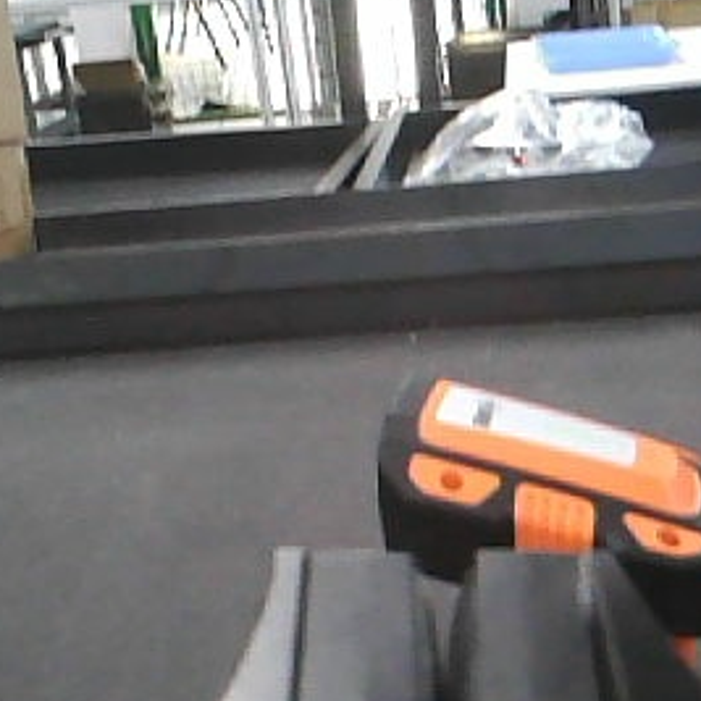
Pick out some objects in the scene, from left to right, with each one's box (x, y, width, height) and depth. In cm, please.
clear plastic bag: [404, 92, 250, 94]; 169.0 cm
orange object: [410, 454, 91, 53]; 33.3 cm

